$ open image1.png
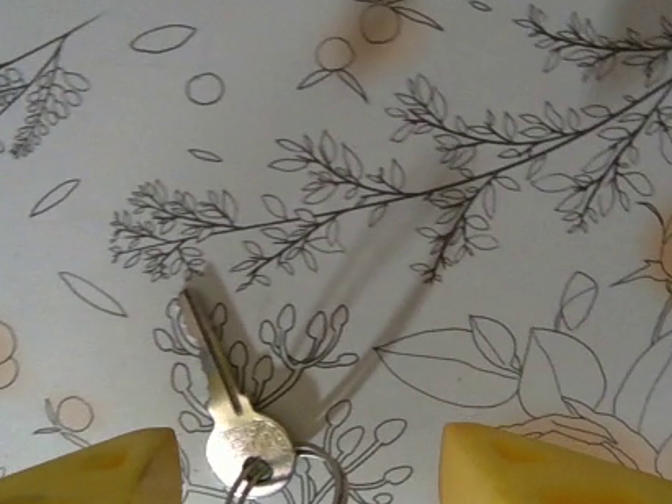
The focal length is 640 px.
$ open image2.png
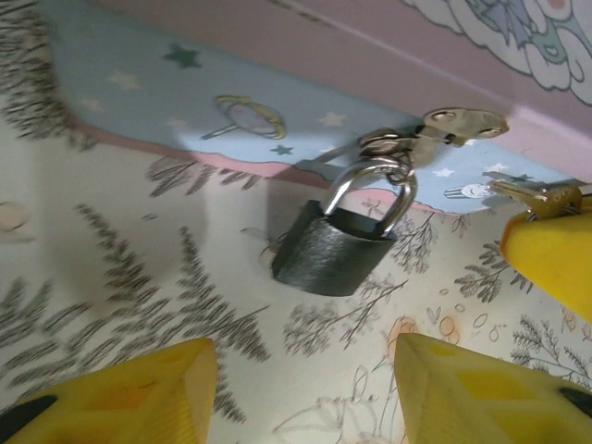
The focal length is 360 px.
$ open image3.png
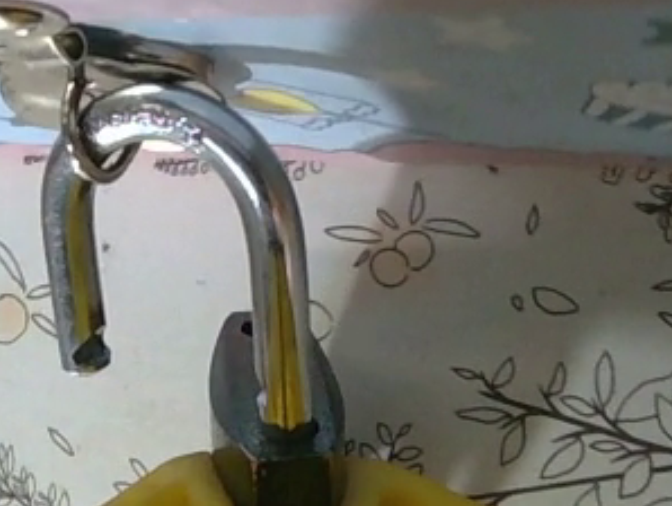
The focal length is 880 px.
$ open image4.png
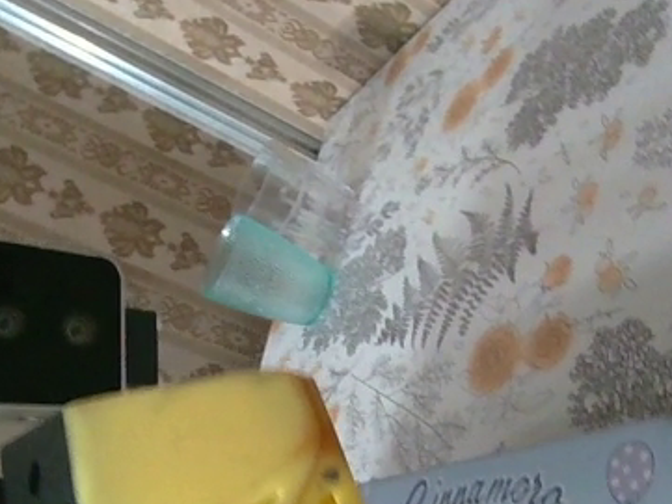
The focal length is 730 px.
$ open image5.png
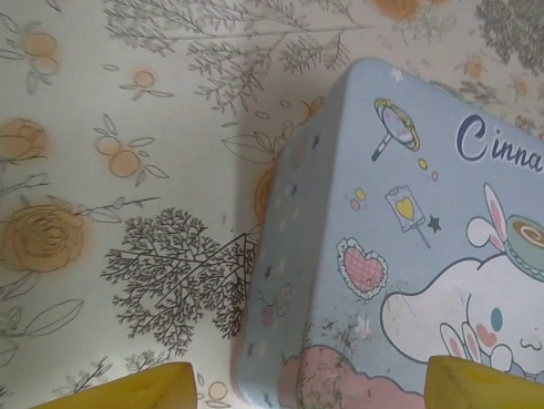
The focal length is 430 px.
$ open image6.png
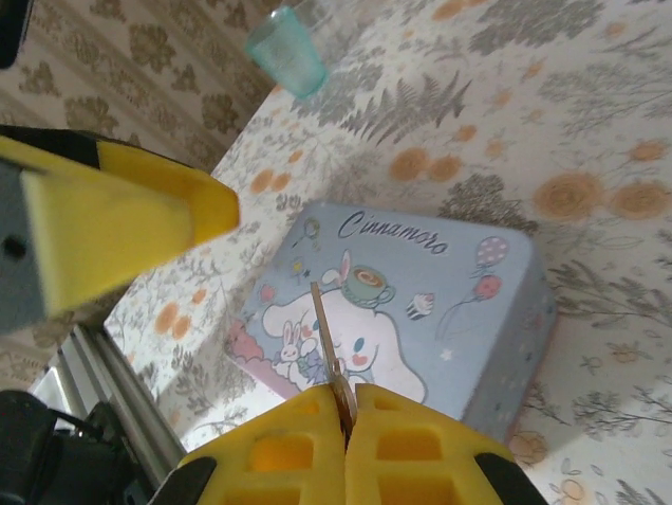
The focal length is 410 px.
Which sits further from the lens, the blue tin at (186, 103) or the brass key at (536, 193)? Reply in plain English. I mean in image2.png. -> The brass key is further.
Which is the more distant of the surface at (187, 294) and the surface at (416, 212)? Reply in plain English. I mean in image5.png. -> That would be the surface at (187, 294).
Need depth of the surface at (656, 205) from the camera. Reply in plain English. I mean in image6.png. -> Somewhere near 0.240 m.
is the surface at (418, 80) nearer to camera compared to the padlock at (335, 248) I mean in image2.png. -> Yes
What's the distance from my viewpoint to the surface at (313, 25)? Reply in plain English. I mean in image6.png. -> I'd say 0.553 m.
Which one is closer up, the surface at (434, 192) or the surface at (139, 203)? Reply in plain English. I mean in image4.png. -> Going with the surface at (434, 192).
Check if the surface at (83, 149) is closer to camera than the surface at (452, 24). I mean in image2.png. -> No
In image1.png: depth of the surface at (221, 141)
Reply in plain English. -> Close to 0.109 m.
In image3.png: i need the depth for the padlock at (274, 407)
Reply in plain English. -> Close to 0.081 m.
